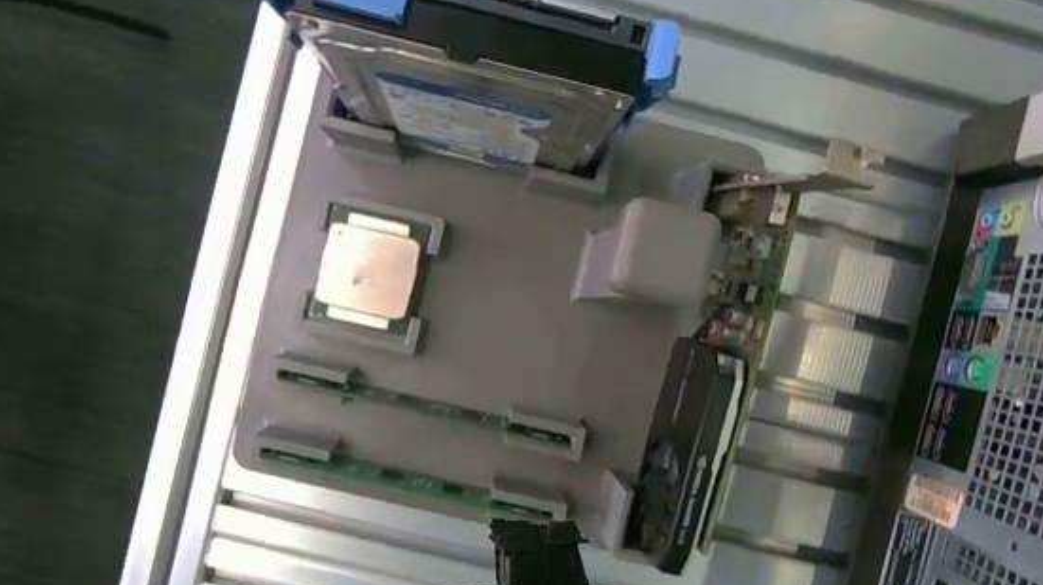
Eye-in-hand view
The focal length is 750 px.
Of the upright hard drive at 470,99 and the square silver processor at 370,273, the lower depth value goes to the upright hard drive.
A ruler laid along the upright graphics card at 688,440 would read about 8.9 cm.
